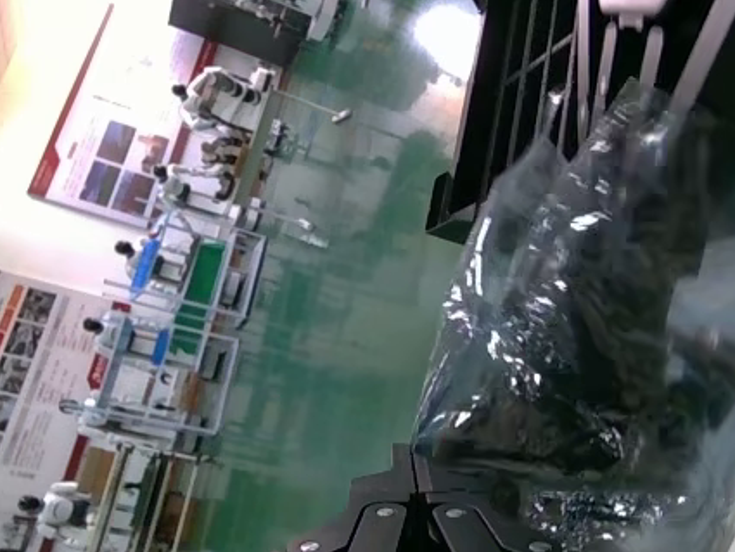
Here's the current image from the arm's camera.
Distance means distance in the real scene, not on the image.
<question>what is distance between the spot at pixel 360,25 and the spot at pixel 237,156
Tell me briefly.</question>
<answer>~1.79 m</answer>
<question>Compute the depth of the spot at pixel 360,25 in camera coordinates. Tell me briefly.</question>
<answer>That's 5.70 m.</answer>
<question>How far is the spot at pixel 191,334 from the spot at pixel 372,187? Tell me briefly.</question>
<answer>Somewhere around 2.97 m.</answer>
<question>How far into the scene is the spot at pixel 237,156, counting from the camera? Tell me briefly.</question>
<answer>The camera is 4.83 m from the spot at pixel 237,156.</answer>
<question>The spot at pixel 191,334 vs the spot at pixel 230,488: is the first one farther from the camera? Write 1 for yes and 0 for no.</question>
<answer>1</answer>
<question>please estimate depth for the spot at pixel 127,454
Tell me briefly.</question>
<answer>I'd estimate 6.00 m.</answer>
